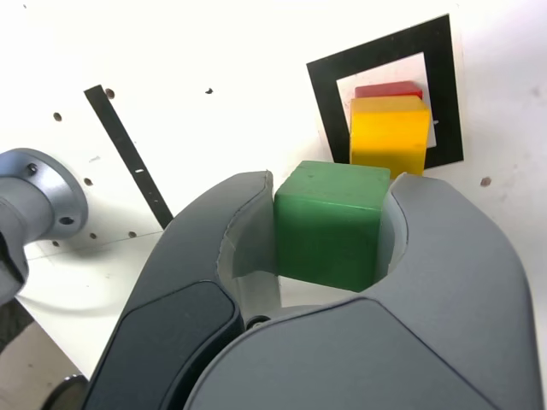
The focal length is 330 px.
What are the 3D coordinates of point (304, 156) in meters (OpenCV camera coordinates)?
(0.029, -0.041, 0.282)

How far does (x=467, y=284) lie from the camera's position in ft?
0.209

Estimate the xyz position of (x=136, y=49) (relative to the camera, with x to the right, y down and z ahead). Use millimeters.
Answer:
(-107, -124, 264)

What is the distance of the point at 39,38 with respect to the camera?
0.274 meters

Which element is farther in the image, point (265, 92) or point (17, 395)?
point (17, 395)

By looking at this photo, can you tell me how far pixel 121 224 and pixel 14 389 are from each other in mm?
2500

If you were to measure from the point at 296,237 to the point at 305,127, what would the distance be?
166mm

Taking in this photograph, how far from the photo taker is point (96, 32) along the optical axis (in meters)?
0.263

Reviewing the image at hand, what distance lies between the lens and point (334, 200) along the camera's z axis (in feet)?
0.380

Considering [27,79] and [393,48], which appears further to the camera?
[27,79]

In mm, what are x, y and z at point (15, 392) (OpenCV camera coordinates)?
(-1606, 1179, 2089)

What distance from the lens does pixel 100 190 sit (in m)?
0.340

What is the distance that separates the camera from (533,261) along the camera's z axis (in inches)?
11.41

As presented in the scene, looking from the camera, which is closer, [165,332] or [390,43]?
[165,332]

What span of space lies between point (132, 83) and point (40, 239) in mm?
201

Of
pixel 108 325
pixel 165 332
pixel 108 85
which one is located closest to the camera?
pixel 165 332

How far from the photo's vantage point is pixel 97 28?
26.2cm

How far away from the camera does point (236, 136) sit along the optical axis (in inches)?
11.19

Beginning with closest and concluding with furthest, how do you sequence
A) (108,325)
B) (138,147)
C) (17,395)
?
1. (138,147)
2. (108,325)
3. (17,395)

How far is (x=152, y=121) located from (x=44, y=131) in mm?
116

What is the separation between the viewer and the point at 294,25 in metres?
0.235

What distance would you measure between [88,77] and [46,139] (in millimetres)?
87

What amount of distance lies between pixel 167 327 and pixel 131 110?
0.268 metres
